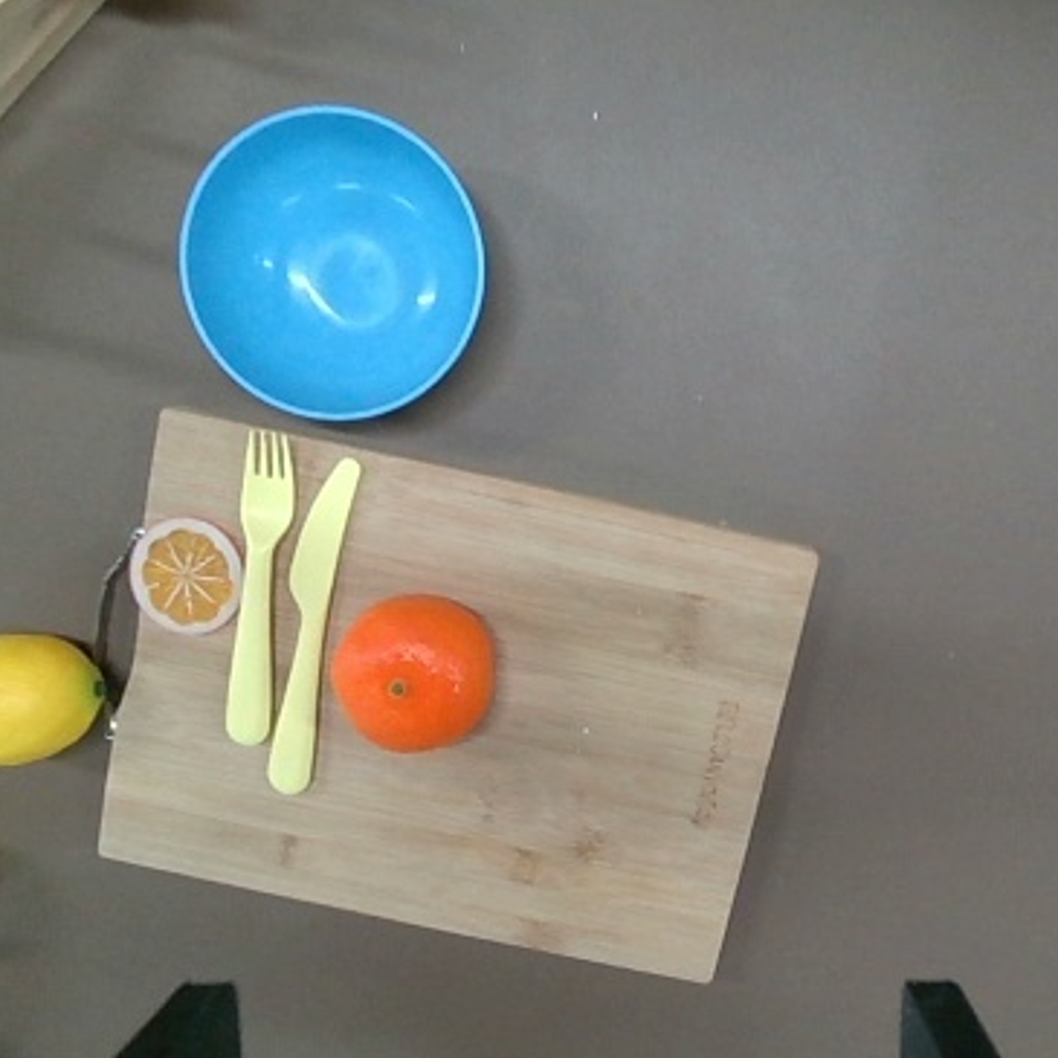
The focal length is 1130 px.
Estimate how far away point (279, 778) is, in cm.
57.5
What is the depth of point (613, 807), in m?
0.584
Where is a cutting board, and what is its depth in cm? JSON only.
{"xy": [581, 830], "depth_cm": 58.6}
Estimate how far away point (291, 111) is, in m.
0.531
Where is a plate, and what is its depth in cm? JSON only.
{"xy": [328, 250], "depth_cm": 53.1}
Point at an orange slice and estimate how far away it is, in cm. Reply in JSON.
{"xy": [186, 566], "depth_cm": 55.8}
